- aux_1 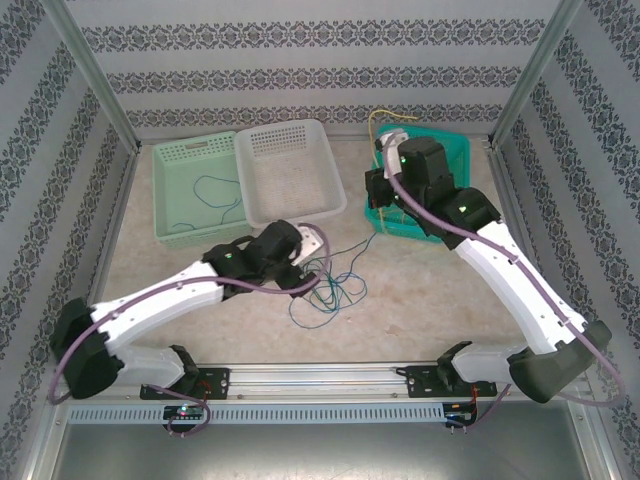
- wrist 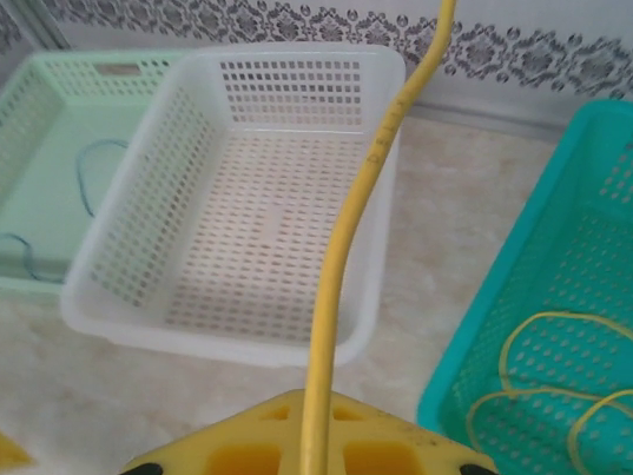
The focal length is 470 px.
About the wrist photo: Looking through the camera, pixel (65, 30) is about 30 in away.
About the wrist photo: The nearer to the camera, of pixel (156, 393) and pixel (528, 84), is pixel (156, 393).
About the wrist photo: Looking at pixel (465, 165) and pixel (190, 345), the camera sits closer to pixel (190, 345).
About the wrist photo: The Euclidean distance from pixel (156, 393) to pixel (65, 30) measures 25 in.
